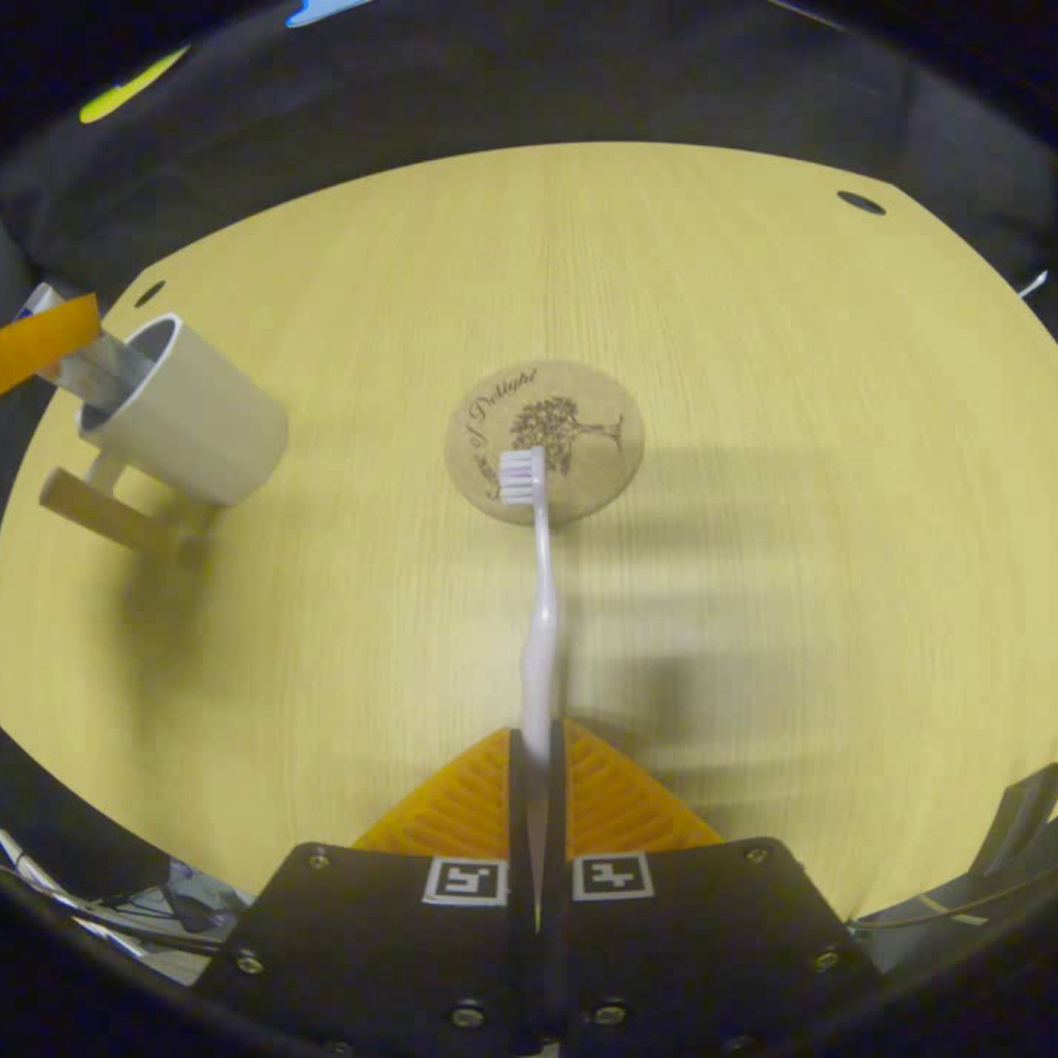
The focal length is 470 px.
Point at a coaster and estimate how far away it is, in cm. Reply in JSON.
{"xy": [548, 401], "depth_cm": 21.8}
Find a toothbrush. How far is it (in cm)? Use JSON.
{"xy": [522, 465], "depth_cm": 15.7}
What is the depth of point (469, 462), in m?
0.21
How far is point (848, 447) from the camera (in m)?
0.19
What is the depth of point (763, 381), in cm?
21.0
